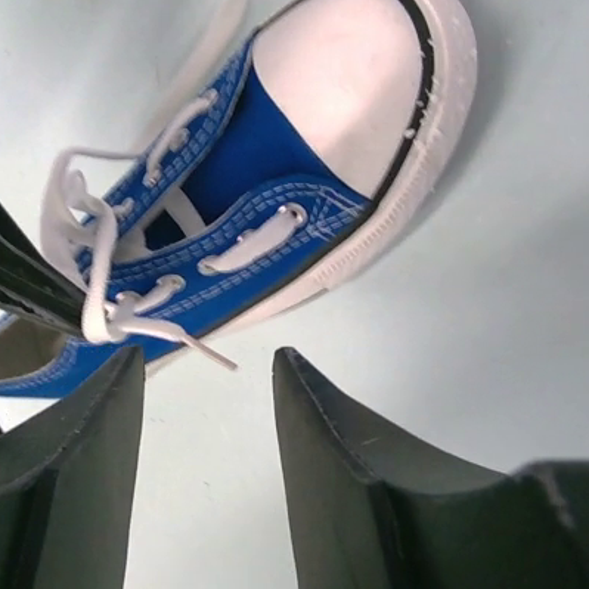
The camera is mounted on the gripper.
**Question:** Along the viewing direction, how far away is the shoe at [291, 170], in cm?
**Answer:** 18.9 centimeters

**Question:** For the next grasp on the shoe at [291, 170], shift left or shift right?
**Answer:** right

